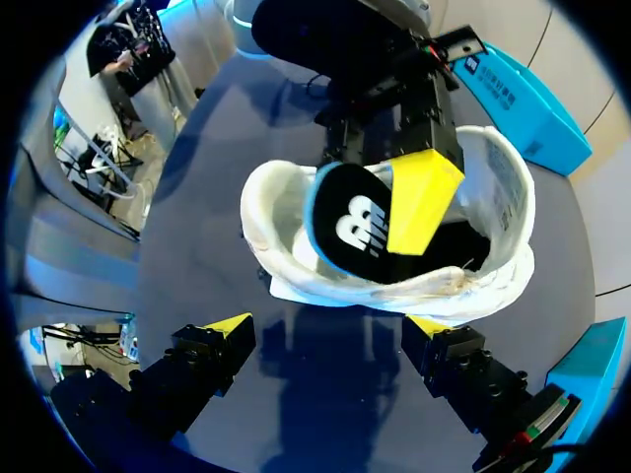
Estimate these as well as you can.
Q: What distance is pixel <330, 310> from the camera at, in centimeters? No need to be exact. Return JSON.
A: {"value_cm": 19}
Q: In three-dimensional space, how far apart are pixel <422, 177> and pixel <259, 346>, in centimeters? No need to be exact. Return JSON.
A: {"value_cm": 20}
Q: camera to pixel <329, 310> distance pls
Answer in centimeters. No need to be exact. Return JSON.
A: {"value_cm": 19}
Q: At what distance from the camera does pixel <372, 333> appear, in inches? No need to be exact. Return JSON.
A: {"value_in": 7}
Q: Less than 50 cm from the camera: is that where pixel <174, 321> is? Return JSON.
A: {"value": true}
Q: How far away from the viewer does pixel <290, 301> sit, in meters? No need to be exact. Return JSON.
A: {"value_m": 0.20}
